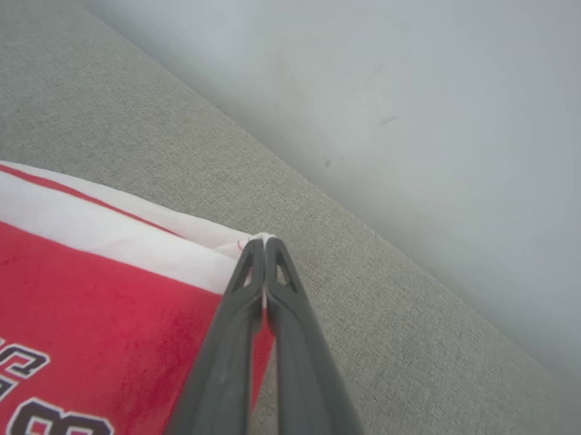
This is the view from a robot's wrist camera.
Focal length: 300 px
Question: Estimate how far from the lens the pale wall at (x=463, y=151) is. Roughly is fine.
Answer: 271 millimetres.

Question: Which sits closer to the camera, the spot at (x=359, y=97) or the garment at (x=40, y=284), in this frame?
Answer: The garment at (x=40, y=284).

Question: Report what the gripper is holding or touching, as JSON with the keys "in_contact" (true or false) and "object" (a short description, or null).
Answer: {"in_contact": true, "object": "red and white fabric"}

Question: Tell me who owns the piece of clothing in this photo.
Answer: The photo doesn't show who owns it, so I can't tell.

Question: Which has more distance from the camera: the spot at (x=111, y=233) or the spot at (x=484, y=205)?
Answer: The spot at (x=484, y=205).

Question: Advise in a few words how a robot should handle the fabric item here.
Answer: Pinch an edge and lift gently.

